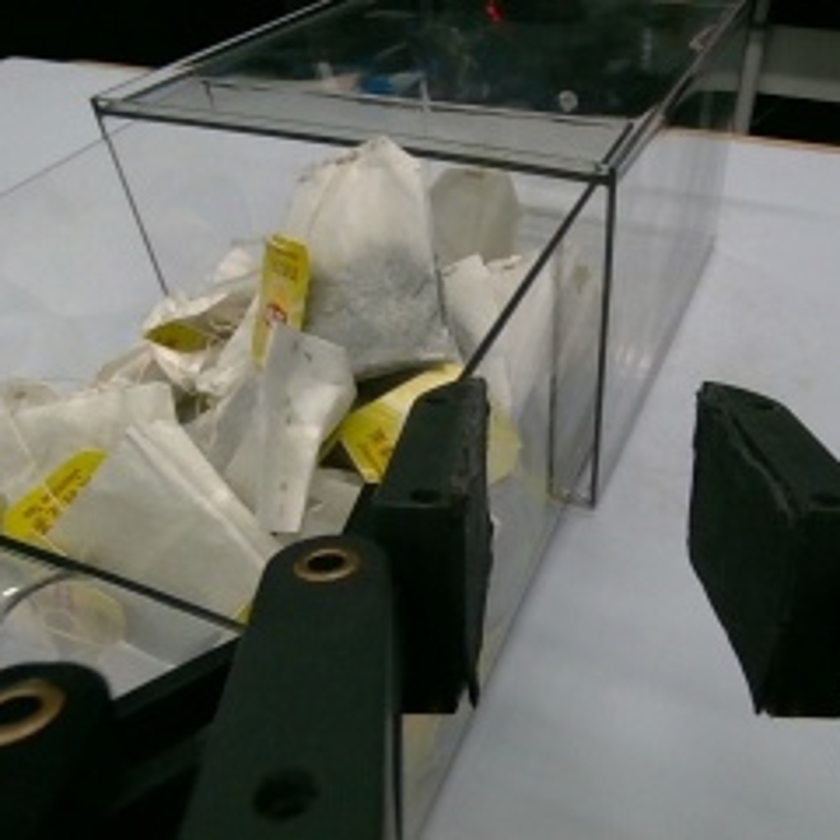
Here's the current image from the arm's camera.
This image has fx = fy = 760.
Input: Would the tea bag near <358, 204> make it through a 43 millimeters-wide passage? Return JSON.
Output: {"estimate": true}
